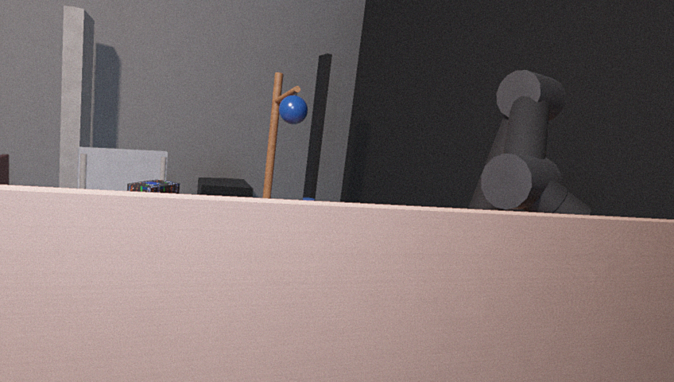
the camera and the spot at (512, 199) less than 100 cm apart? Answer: yes
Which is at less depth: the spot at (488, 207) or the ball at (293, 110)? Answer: The ball at (293, 110) is in front.
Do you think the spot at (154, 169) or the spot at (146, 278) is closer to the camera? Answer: Looks like the spot at (146, 278).
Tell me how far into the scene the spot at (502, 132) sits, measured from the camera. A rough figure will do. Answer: Approximately 101 cm.
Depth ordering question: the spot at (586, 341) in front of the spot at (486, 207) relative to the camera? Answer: yes
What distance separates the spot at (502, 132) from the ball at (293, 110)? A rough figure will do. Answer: Best guess: 48 cm.
